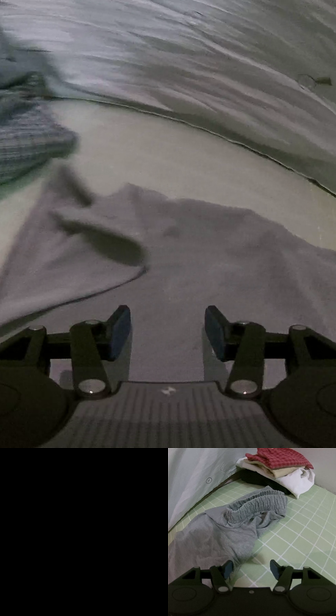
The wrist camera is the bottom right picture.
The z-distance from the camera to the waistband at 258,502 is 21.4 cm.
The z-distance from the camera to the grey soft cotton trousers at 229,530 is 21.8 cm.
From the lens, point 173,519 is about 29.2 cm away.
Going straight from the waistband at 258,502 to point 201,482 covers 26.0 cm.
